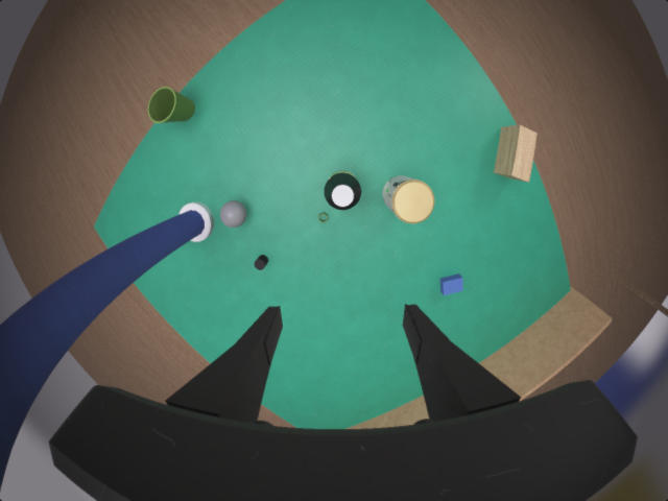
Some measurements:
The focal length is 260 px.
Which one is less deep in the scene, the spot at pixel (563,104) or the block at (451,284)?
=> block at (451,284)
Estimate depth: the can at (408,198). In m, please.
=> 0.401
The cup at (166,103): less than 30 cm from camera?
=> No.
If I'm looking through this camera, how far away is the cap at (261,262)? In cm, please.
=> 53.5
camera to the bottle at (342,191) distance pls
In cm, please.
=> 35.3
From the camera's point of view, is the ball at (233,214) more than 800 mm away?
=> No.
